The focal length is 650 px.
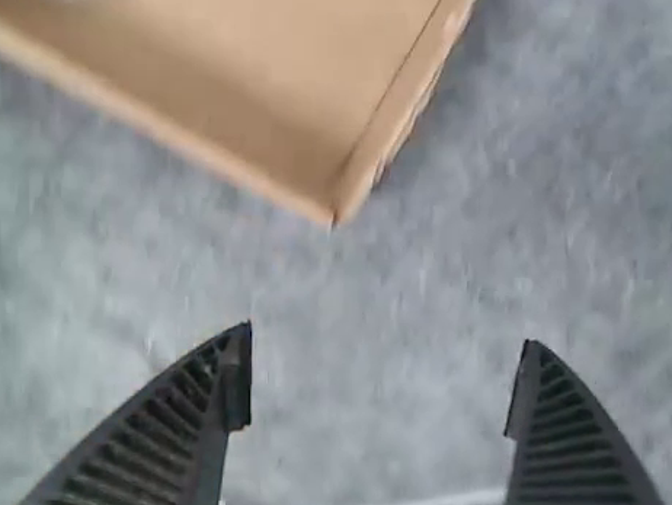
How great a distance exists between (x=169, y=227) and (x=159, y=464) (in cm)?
15.9

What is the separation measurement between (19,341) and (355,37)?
0.167 m

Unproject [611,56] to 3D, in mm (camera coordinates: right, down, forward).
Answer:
(104, -74, 248)

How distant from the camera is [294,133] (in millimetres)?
240

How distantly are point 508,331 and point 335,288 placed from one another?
70mm

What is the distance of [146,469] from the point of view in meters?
0.093

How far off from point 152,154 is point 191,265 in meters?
0.043

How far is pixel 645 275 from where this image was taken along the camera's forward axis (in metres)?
0.259

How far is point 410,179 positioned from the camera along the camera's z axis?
24.8cm

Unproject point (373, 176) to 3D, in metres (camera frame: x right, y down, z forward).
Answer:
(0.011, -0.022, 0.190)

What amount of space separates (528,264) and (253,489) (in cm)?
13.8

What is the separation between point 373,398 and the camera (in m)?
0.257

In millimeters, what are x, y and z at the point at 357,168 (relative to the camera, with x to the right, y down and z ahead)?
(7, -28, 214)

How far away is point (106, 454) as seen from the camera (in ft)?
0.308

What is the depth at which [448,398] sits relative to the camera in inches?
10.20

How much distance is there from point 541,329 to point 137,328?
0.156 meters

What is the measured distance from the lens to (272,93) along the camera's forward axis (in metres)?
0.238

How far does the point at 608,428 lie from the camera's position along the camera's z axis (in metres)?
0.101
